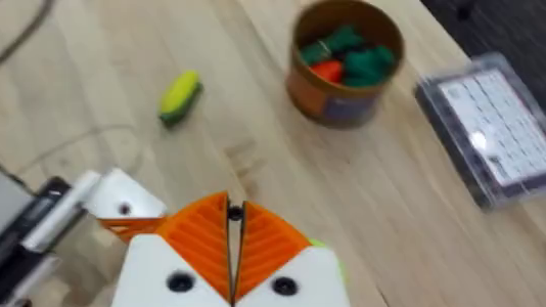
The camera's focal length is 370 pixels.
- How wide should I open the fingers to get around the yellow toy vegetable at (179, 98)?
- 0.035 m
